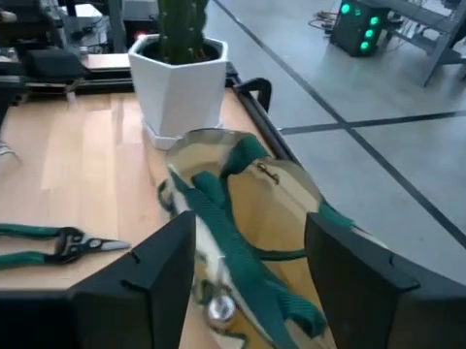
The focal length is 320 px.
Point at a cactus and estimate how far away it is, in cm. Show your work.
Location: (187, 38)
Endpoints: (160, 32), (202, 32)
Apparent size = 202 - 160 = 42 px
Physical size: about 5.4 cm
Distance = focal length * physical size / apparent size = 320 * 5.4 / 42 = 41.1 cm
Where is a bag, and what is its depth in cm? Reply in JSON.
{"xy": [249, 193], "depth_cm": 29.3}
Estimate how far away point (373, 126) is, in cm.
231.0
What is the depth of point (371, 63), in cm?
329.7
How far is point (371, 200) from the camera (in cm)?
170.7
